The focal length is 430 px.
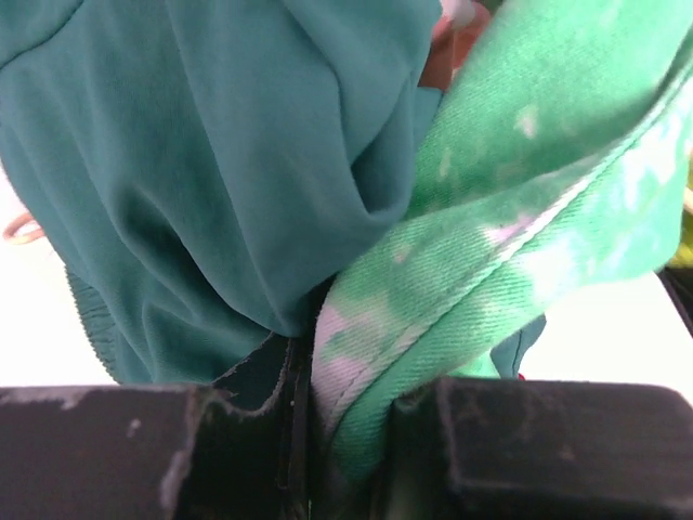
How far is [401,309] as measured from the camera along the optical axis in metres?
0.08

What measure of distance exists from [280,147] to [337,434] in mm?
60

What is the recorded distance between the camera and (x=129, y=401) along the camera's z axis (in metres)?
0.03

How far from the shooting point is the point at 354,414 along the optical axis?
0.247 feet

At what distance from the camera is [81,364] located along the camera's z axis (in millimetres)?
295

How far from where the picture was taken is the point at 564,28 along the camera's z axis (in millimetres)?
85

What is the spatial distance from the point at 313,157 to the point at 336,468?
0.06m

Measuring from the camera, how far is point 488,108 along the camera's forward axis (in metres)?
0.09

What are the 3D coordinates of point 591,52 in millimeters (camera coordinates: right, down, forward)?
(50, -43, 85)

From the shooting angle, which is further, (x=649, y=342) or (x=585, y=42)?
(x=649, y=342)

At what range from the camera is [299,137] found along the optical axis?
91mm

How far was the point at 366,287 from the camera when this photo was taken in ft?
0.29

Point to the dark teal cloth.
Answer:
(217,163)

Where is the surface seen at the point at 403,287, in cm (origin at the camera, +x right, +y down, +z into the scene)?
(1.1, 0.5, 8.3)

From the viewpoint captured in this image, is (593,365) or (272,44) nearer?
(272,44)

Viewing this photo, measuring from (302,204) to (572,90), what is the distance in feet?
0.20

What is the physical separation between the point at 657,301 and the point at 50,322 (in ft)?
1.54

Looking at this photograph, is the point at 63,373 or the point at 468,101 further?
the point at 63,373
